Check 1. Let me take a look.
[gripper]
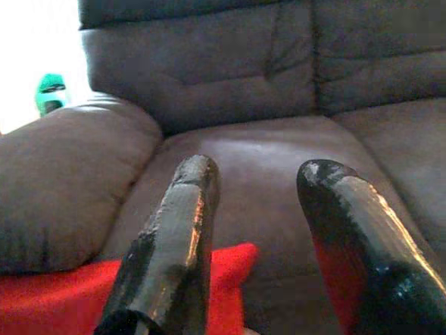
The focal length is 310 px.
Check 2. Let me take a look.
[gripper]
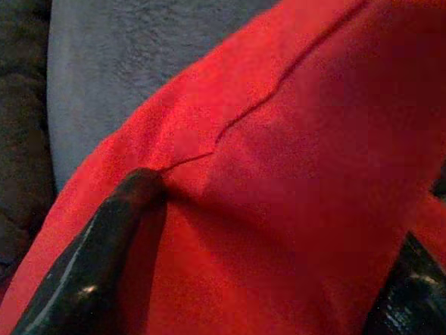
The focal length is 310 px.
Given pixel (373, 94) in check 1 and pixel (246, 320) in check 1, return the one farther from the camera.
pixel (373, 94) in check 1
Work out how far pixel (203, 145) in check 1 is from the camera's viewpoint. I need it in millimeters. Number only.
708
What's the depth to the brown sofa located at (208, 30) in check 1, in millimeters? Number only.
828
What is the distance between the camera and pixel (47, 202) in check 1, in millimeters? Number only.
415
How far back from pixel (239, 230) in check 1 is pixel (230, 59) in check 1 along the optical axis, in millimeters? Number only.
374
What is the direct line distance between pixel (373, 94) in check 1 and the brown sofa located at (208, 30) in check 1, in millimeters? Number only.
494
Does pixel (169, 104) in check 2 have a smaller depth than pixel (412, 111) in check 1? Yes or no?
yes
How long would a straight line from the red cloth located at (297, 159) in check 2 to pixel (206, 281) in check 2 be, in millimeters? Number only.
42
